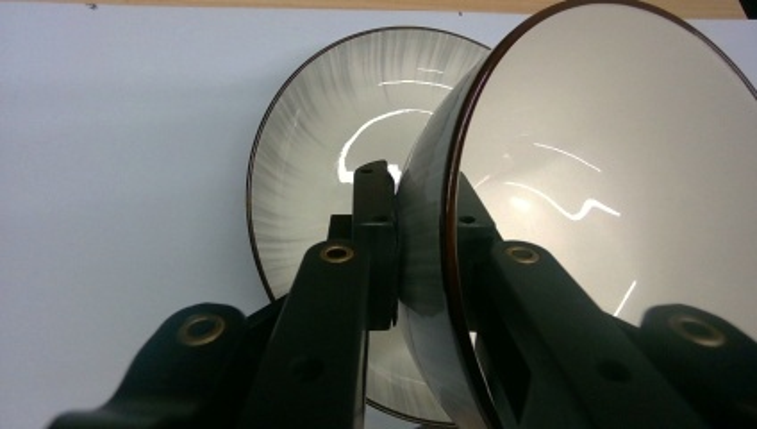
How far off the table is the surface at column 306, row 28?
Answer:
0.000 meters
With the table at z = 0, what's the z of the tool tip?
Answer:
0.080 meters
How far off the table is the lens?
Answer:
0.175 meters
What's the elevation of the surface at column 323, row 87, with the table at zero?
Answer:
0.023 meters
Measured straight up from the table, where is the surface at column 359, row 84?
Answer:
0.017 meters
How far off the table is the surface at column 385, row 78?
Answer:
0.017 meters
